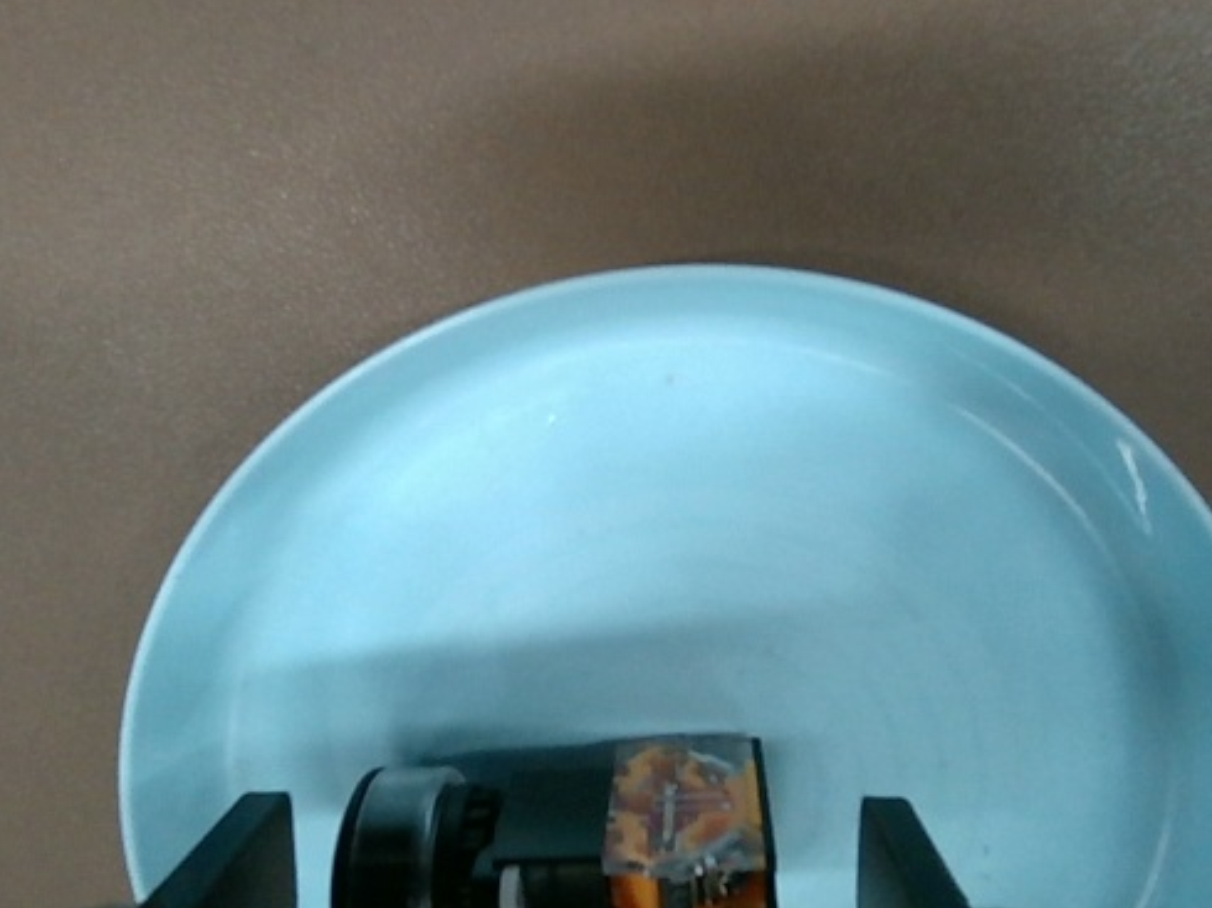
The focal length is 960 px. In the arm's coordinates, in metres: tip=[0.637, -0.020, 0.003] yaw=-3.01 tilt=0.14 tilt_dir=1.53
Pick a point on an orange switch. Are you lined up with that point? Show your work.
Orange switch: at (629, 886)
Where the gripper would land: (576, 848)
Error right in the image ~ 0.010 m
Error up in the image ~ 0.011 m, after correcting for the viewing angle (in raw pixels, the point is below the landing spot)
Image right, in the arm's axes = (cos(yaw), sin(yaw)) = (cos(-3.01), sin(-3.01)) = (-0.991, -0.131)
Image up, in the arm's axes = (-sin(yaw), cos(yaw)) = (0.131, -0.991)
Move = error right * image right + error up * image up = 0.010 * (-0.991, -0.131) + 0.011 * (0.131, -0.991) = (-0.008, -0.012) m
Target = tip + move = (0.637, -0.020) + (-0.008, -0.012) = (0.629, -0.032) m
Distance to move = sqrt((-0.008)**2 + (-0.012)**2) = 0.014 m
Lined up (within 0.02 m)? 0.014 < 0.02, so yes
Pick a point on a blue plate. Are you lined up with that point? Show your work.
Blue plate: at (1072, 627)
Where the gripper would land: (576, 848)
Error right in the image ~ 0.080 m
Error up in the image ~ 0.040 m
Image right, in the arm's axes = (cos(yaw), sin(yaw)) = (cos(-3.01), sin(-3.01)) = (-0.991, -0.131)
Image up, in the arm's axes = (-sin(yaw), cos(yaw)) = (0.131, -0.991)
Move = error right * image right + error up * image up = 0.080 * (-0.991, -0.131) + 0.040 * (0.131, -0.991) = (-0.074, -0.050) m
Target = tip + move = (0.637, -0.020) + (-0.074, -0.050) = (0.563, -0.070) m
Distance to move = sqrt((-0.074)**2 + (-0.050)**2) = 0.089 m
Lined up (within 0.02 m)? 0.089 >= 0.02, so no
